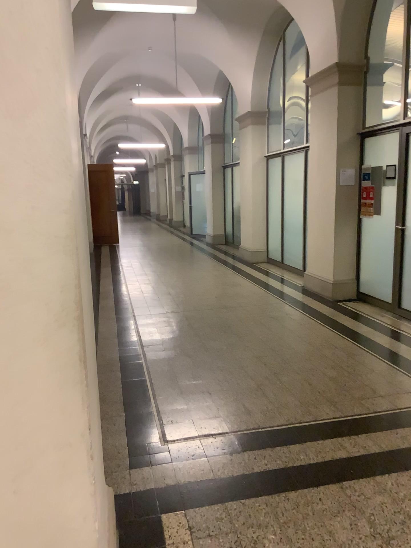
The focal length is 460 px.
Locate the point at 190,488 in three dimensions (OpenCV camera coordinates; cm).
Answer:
(-7, 113, 234)

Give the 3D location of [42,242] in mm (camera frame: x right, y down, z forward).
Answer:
(-371, -60, 1046)

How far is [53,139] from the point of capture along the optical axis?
1.00m

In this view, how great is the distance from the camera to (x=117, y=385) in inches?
141

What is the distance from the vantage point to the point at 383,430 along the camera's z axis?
2.84m

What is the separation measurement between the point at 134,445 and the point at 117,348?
174 cm

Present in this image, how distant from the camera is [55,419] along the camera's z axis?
1.11m

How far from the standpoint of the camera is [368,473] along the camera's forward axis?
2426 millimetres

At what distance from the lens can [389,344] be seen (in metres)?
4.31

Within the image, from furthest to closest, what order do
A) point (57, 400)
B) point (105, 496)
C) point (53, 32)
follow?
point (105, 496)
point (57, 400)
point (53, 32)

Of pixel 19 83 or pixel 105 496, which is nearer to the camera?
pixel 19 83

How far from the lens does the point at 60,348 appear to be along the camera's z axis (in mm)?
1092

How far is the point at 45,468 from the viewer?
43.9 inches

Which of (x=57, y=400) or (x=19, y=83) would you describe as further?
(x=57, y=400)

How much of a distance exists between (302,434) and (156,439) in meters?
0.90

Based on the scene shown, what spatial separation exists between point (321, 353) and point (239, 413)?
138 cm

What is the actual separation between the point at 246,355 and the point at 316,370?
26.6 inches

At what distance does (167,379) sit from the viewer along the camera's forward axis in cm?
369

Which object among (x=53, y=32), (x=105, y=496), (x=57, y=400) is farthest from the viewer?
(x=105, y=496)

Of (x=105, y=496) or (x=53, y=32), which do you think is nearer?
(x=53, y=32)

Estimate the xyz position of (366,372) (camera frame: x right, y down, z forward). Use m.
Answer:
(1.32, 0.85, 3.73)

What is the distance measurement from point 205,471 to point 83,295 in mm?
1704

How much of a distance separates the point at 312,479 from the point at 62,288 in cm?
191
